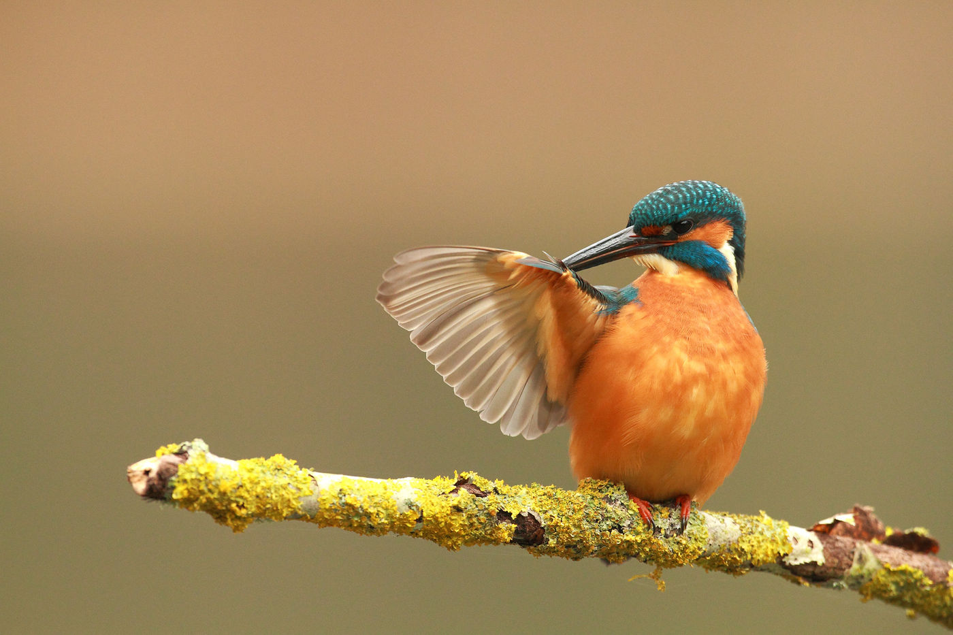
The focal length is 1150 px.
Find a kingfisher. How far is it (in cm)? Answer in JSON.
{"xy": [603, 344], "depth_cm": 36.9}
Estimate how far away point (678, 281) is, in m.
0.38
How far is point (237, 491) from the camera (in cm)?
29.7
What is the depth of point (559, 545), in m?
0.34
